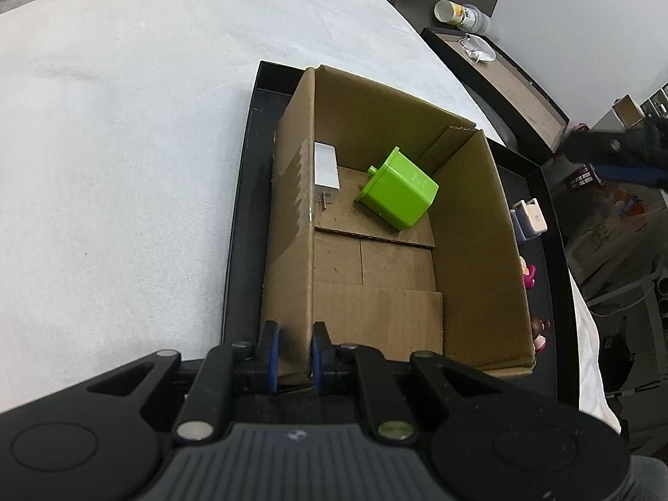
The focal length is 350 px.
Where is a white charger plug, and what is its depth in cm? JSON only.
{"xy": [325, 167], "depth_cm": 26.7}
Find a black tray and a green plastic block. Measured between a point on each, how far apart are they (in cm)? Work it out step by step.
Black tray: at (239, 217), depth ≈ 25.9 cm
Green plastic block: at (399, 195), depth ≈ 25.5 cm
Gap across the image ≈ 12.3 cm
Depth gap = 25.9 - 25.5 = 0.4 cm
Total distance = √(gap across the image² + depth gap²) = √(12.3² + 0.4²) = 12.3 cm
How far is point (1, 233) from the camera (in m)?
0.192
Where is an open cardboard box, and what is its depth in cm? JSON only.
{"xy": [470, 236], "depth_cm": 24.8}
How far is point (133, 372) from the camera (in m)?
0.077
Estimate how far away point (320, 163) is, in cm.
26.7
